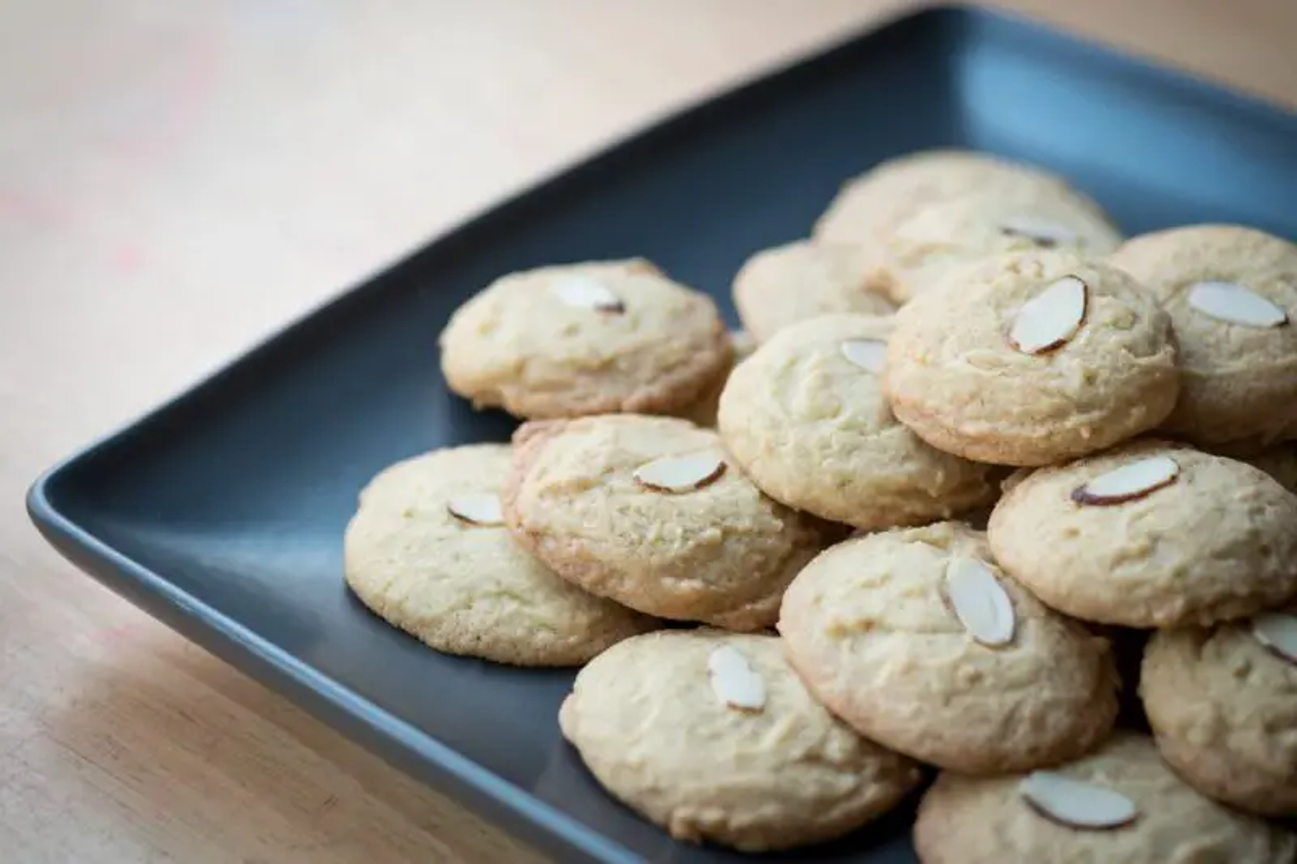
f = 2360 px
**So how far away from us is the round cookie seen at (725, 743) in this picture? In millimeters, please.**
341 millimeters.

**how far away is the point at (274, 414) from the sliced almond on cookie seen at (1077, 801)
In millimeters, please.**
162 millimeters.

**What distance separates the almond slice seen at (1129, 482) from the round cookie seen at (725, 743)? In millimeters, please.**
70 millimeters.

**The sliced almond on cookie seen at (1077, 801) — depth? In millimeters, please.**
329 millimeters.

